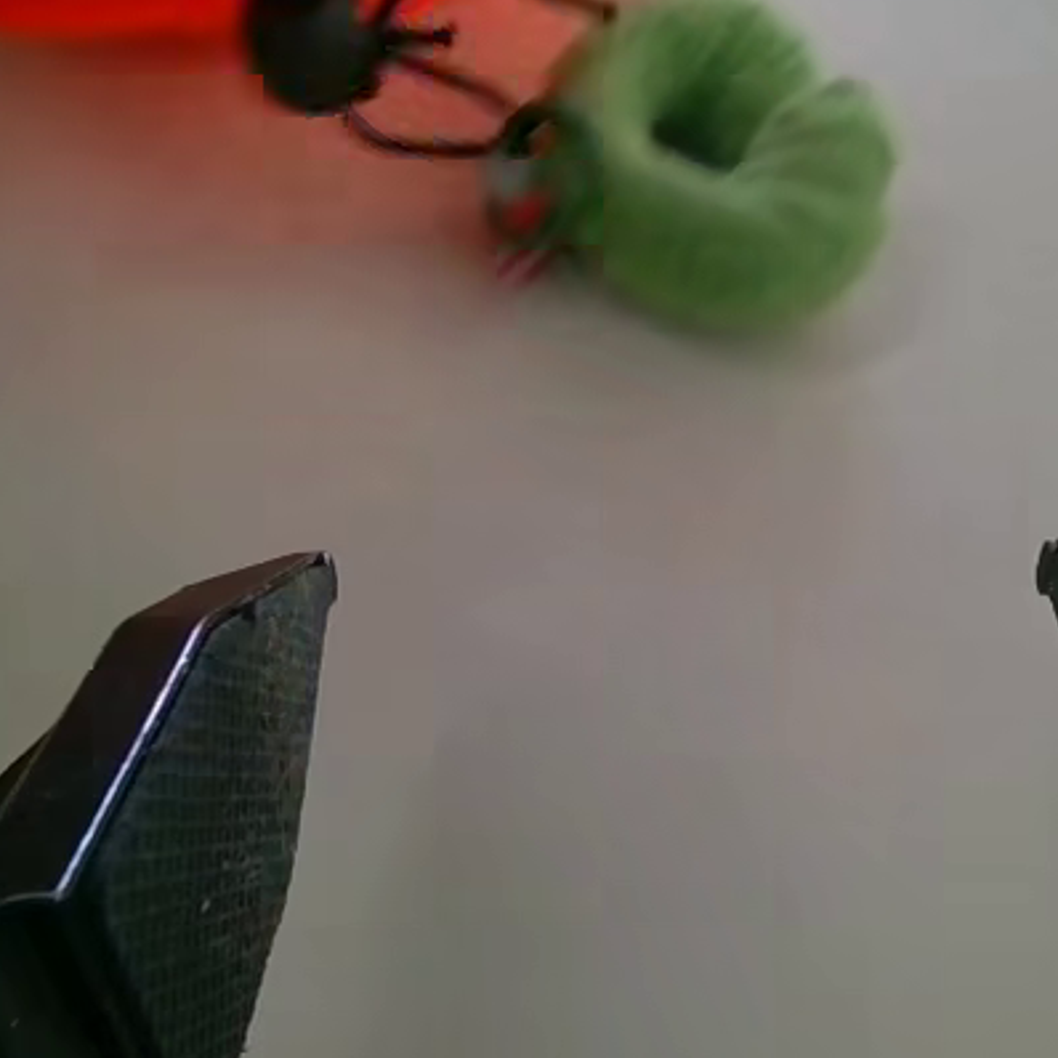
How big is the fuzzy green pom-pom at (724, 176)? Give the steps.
Real size ≈ 6.0 cm
Edges: (574, 48), (849, 282)
Apparent size = sqrt((849 - 574)^2 + (282 - 48)^2) = 361 px
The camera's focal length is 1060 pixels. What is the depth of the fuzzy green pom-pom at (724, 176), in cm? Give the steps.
Distance = focal length * real size / apparent size = 1060 * 6.0 / 361 = 17.6 cm
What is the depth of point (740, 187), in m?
0.167
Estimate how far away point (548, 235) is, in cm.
17.6
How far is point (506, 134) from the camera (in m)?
0.175
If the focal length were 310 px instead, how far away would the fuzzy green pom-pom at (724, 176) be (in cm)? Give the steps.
Distance = focal length * real size / apparent size = 310 * 6.0 / 361 = 5.2 cm
